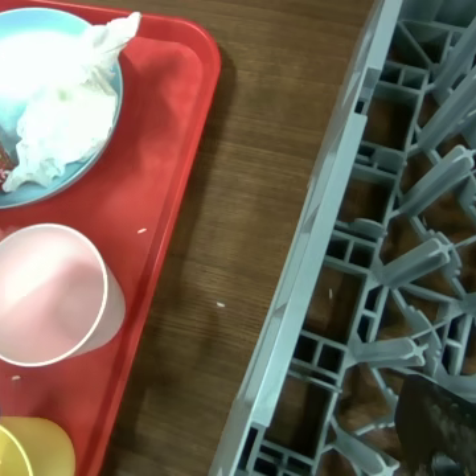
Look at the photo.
How far left or right should I steer the arm to line up with the dishwasher rack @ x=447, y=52?
Answer:
18.7 centimetres to the right
How far left or right should I steer the arm to line up with the red tray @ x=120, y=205?
Answer:
5.5 centimetres to the left
Do the fingers need to come up or go down in the wrist cam's view to aim at the dishwasher rack?
Answer:
up
Would the red tray remain out ahead of the end effector after it moves 10 centimetres forward? True or false?
Answer:
true
